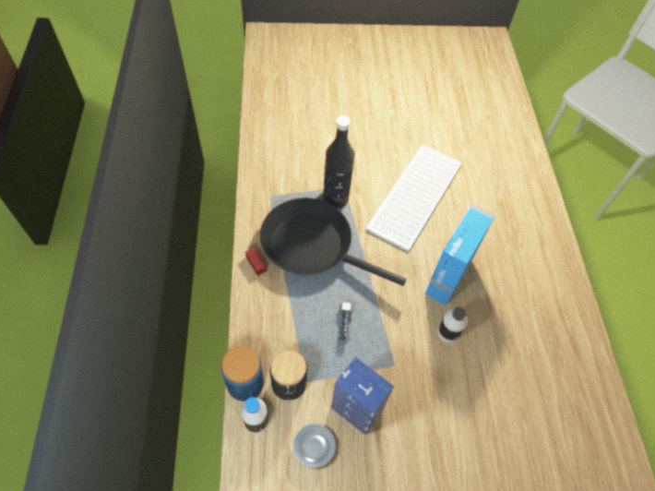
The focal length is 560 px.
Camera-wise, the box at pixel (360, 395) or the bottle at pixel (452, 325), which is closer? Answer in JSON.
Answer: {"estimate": "box"}
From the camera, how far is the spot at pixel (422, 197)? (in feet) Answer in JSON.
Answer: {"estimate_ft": 5.2}
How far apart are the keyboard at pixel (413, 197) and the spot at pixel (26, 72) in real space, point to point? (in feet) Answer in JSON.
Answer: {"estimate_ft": 5.4}
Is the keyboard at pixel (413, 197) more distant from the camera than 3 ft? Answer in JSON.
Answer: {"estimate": true}
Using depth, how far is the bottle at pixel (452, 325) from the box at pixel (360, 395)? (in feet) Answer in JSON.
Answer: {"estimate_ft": 1.0}
